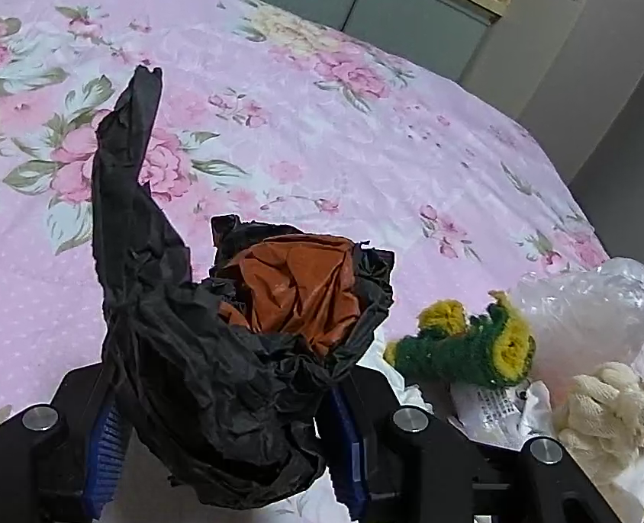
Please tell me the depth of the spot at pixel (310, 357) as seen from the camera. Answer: 8.1cm
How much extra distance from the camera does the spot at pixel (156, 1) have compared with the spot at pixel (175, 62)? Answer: 4.8cm
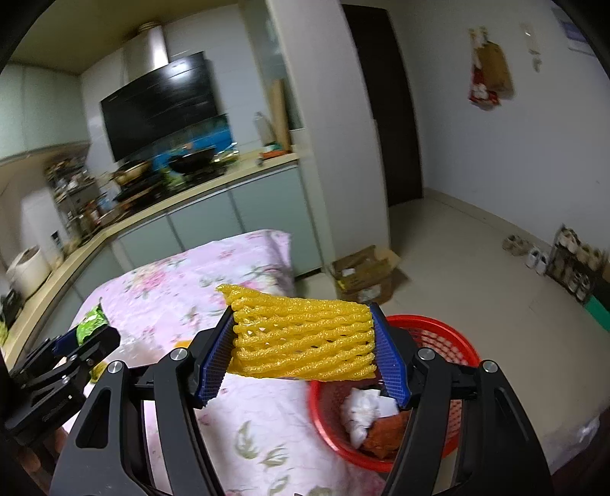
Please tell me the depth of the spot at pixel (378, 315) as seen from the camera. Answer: 10.1cm
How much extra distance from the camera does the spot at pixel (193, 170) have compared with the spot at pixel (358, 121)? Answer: 37.3cm
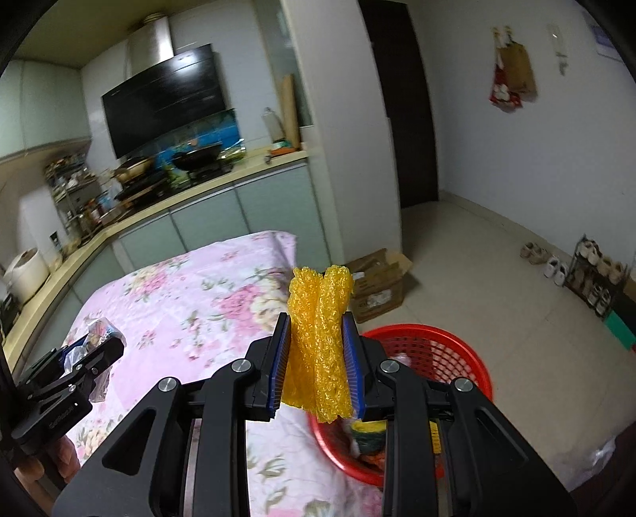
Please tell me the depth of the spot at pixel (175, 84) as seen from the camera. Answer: 103.6cm
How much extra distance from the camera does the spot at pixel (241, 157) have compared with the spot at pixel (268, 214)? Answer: 27.3cm
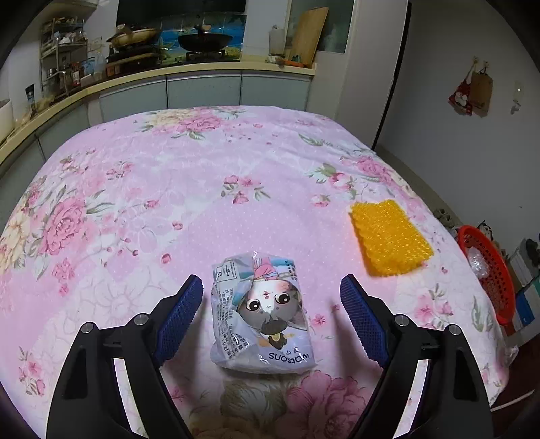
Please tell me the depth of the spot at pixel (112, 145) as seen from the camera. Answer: 24.7cm
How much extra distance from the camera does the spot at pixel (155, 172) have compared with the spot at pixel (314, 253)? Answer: 4.9cm
